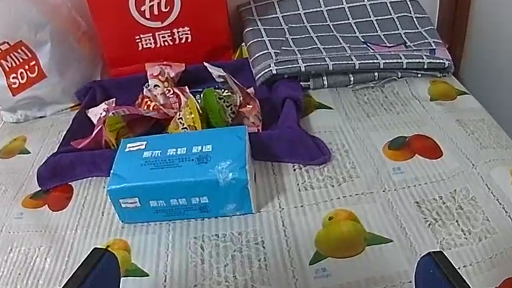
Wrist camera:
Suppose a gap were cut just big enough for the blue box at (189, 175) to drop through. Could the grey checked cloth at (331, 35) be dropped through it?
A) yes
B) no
B
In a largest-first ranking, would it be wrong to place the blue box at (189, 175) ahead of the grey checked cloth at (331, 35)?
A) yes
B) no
A
